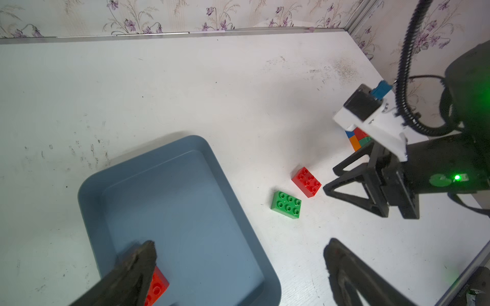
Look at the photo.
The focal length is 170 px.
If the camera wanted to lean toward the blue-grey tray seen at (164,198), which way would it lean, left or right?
left
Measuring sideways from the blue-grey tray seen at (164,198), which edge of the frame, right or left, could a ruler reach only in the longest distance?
right
